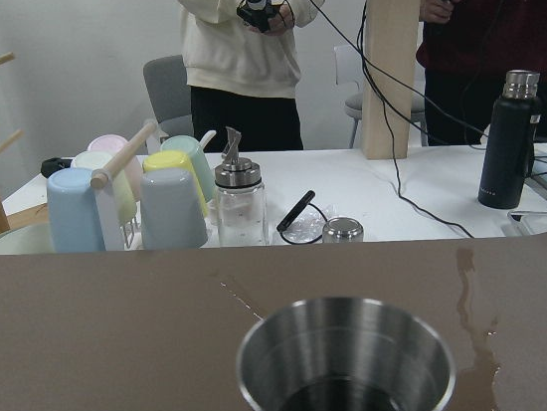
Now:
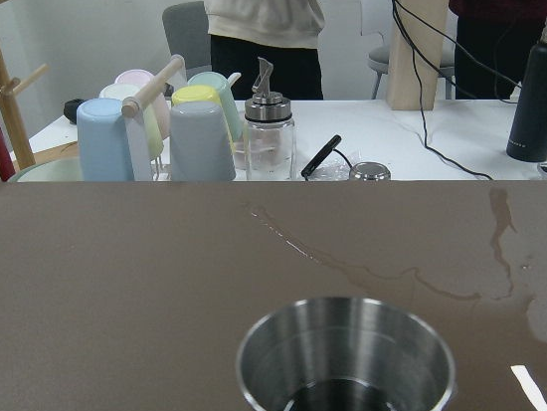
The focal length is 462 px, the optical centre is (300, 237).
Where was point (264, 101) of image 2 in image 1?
[233, 168]
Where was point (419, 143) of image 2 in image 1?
[393, 193]
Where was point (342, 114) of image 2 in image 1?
[318, 165]
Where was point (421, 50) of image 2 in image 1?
[391, 102]
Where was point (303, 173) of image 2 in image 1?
[279, 228]
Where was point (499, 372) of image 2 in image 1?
out of view
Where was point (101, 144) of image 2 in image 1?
[71, 214]
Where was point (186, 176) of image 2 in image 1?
[157, 243]
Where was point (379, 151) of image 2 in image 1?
[354, 202]
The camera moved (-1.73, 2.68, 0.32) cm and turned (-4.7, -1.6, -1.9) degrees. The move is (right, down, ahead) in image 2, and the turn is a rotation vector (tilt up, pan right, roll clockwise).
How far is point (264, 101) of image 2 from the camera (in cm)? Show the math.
Match in image 1: (233, 168)
Lens distortion: small
With the camera's turn undone = (233, 168) rotated by (4.7, 1.6, 1.9) degrees = (248, 127)
Disparity in y = 127 - 101 = 26 px
Pixels from centre = 127 - 237 = -110 px
Depth = (focal length · move down - pixels from centre · move ahead) / disparity = (462 · 2.68 - (-110) · 0.32) / 26 = (1238.16 - (-35.2)) / 26 = 1273.36 / 26 = 49.0 cm
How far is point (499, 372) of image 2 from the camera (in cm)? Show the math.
Match in image 1: out of view, so can't triangulate
Estimated depth ≈ 26.0 cm
